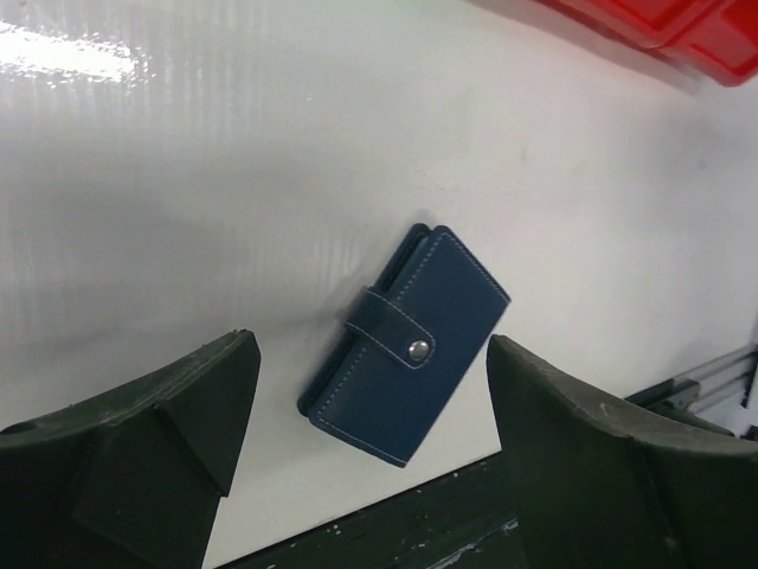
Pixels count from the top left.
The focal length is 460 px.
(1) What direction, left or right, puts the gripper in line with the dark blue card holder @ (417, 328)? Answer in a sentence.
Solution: Relative to the gripper, the dark blue card holder is on the right.
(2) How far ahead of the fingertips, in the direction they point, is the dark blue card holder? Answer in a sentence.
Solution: The approach-axis offset between the TCP and the dark blue card holder is 3.5 centimetres.
